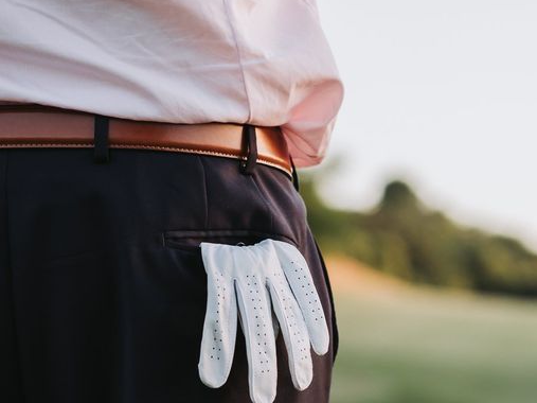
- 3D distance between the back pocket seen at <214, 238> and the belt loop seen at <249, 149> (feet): 0.3
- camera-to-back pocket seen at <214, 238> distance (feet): 4.6
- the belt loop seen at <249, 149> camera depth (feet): 4.7
